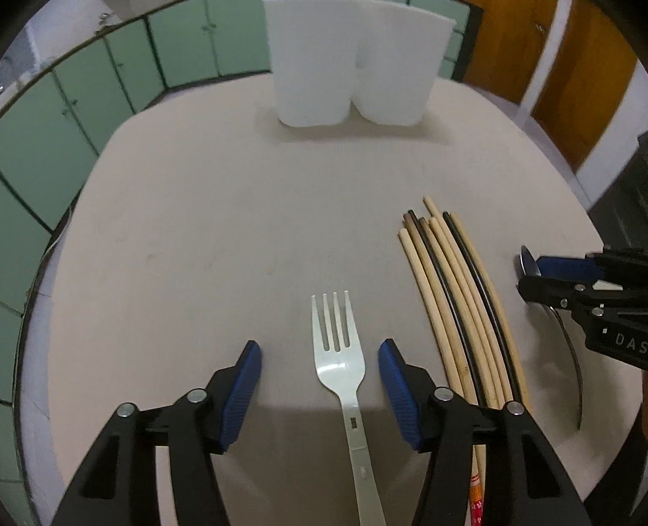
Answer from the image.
Which of pixel (301, 295) and pixel (500, 173) is at the front, depth-wise? pixel (301, 295)
Quick one: pixel (412, 416) nearer the lens than pixel (195, 84)? Write 1 for yes and 0 for no. 1
I'm wondering how far pixel (195, 84) is from pixel (500, 173). No need to be exact. 202 centimetres
